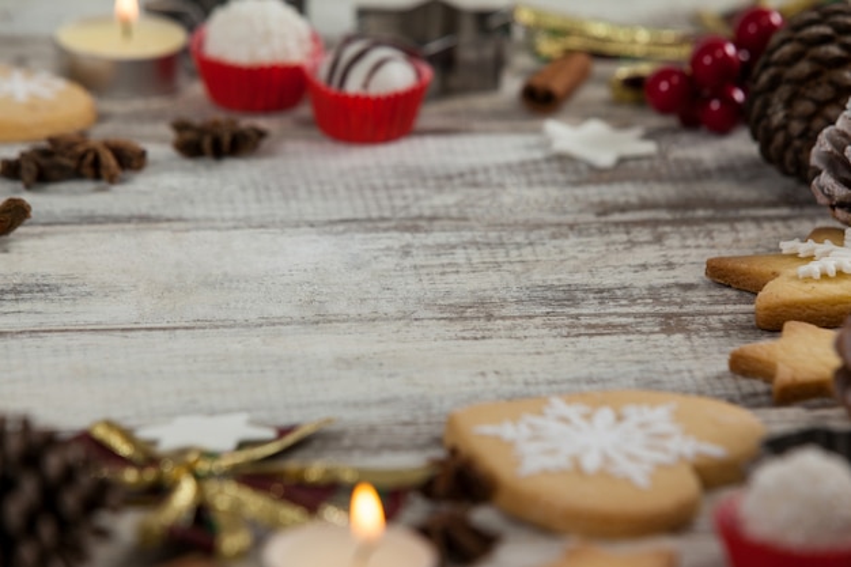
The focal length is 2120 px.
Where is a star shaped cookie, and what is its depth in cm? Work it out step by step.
Position in the image: (791, 362)
Endpoints: (729, 363), (840, 361)
Size in pixels = sqrt((840 - 729)^2 + (363 - 361)^2) = 111 px
Real size ≈ 3.2 cm
Depth = focal length * real size / size in pixels = 2120 * 3.2 / 111 = 61.1 cm
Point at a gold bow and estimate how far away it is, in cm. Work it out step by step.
Position in the image: (224, 490)
Endpoints: (102, 473), (423, 482)
Size in pixels = sqrt((423 - 102)^2 + (482 - 473)^2) = 321 px
Real size ≈ 8.3 cm
Depth = focal length * real size / size in pixels = 2120 * 8.3 / 321 = 54.8 cm
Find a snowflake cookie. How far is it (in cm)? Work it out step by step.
Position in the image: (606, 456)
Endpoints: (446, 445), (756, 450)
Size in pixels = sqrt((756 - 446)^2 + (450 - 445)^2) = 310 px
Real size ≈ 8.2 cm
Depth = focal length * real size / size in pixels = 2120 * 8.2 / 310 = 56.1 cm
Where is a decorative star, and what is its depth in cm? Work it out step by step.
Position in the image: (205, 433)
Endpoints: (136, 434), (275, 430)
Size in pixels = sqrt((275 - 136)^2 + (434 - 430)^2) = 139 px
Real size ≈ 3.8 cm
Depth = focal length * real size / size in pixels = 2120 * 3.8 / 139 = 58.0 cm
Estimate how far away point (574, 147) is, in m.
0.756
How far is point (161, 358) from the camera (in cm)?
61.2
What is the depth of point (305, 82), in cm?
77.6
